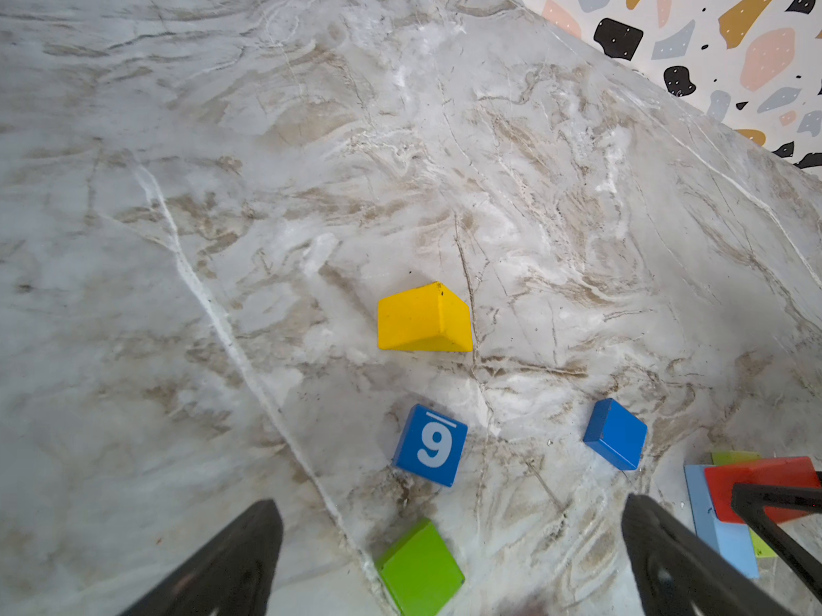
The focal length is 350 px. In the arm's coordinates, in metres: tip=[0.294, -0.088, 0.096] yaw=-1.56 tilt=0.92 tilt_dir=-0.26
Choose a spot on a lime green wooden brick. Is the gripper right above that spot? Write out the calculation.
Lime green wooden brick: at (421, 574)
Going straight down, the gripper lands at: (390, 508)
Offset right in the picture ≈ 0.013 m
Offset up in the picture ≈ -0.024 m
Picture right, in the arm's axes = (cos(yaw), sin(yaw)) = (cos(-1.56), sin(-1.56)) = (0.011, -1.000)
Picture up, in the arm's axes = (-sin(yaw), cos(yaw)) = (1.000, 0.011)
Move = offset right × picture right + offset up × picture up = 0.013 × (0.011, -1.000) + (-0.024) × (1.000, 0.011) = (-0.024, -0.013) m
New position = tip + move = (0.294, -0.088) + (-0.024, -0.013) = (0.270, -0.101) m
Distance to move = √((-0.024)² + (-0.013)²) = 0.027 m
Lined up (within 0.02 m)? 0.027 ≥ 0.02, so no
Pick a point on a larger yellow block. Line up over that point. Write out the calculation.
Larger yellow block: at (425, 317)
Going straight down, the gripper lands at: (390, 508)
Offset right in the picture ≈ 0.007 m
Offset up in the picture ≈ 0.087 m
Picture right, in the arm's axes = (cos(yaw), sin(yaw)) = (cos(-1.56), sin(-1.56)) = (0.011, -1.000)
Picture up, in the arm's axes = (-sin(yaw), cos(yaw)) = (1.000, 0.011)
Move = offset right × picture right + offset up × picture up = 0.007 × (0.011, -1.000) + 0.087 × (1.000, 0.011) = (0.087, -0.006) m
New position = tip + move = (0.294, -0.088) + (0.087, -0.006) = (0.381, -0.094) m
Distance to move = √(0.087² + (-0.006)²) = 0.087 m
Lined up to begin with (within 0.02 m)? 0.087 ≥ 0.02, so no
